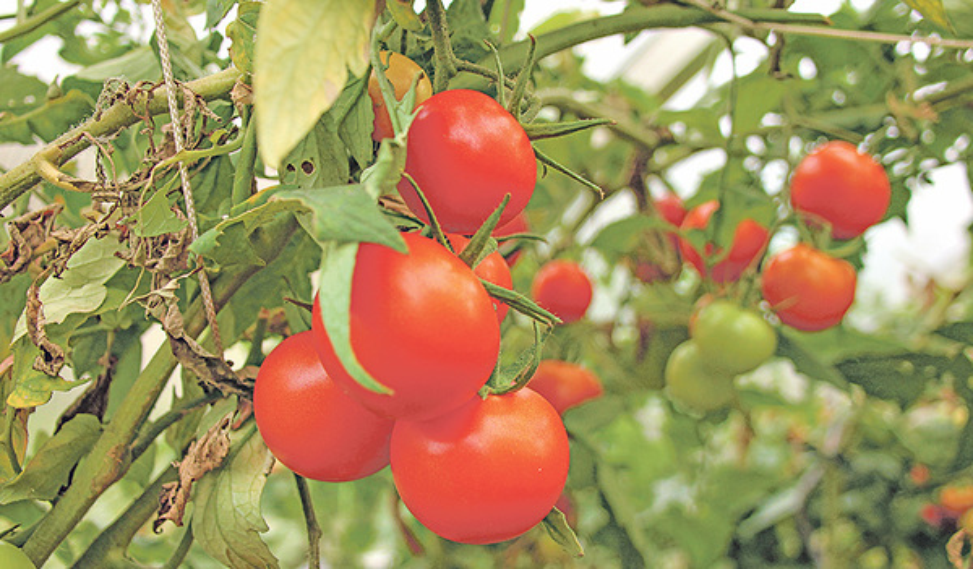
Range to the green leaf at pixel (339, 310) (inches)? 12.8 in.
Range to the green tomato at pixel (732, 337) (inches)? 29.0 in.
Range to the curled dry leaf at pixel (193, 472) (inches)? 18.2 in.
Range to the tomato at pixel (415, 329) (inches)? 14.0 in.
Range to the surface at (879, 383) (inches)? 36.0 in.
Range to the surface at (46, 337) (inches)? 17.8 in.
